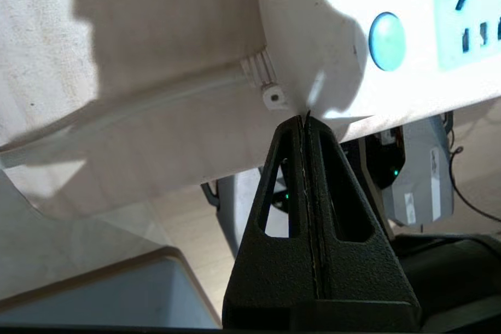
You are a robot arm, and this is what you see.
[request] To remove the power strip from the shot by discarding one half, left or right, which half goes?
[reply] right
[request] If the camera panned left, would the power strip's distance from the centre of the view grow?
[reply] yes
